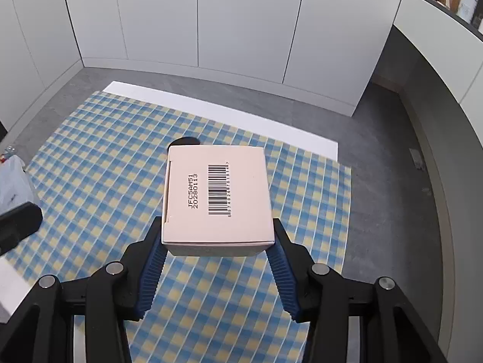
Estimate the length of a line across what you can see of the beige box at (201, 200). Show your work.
True size ≈ 4.9 cm
Edge pixels: (163, 200), (269, 200)
Size in pixels = 269 - 163 = 106 px
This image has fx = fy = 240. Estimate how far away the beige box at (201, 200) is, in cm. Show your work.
Depth = focal length * true size / size in pixels = 240 * 4.9 / 106 = 11.1 cm
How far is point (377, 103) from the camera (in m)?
1.290
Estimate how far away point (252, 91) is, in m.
1.252
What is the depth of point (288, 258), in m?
0.086
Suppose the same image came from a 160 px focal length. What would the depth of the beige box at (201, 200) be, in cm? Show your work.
Depth = focal length * true size / size in pixels = 160 * 4.9 / 106 = 7.4 cm
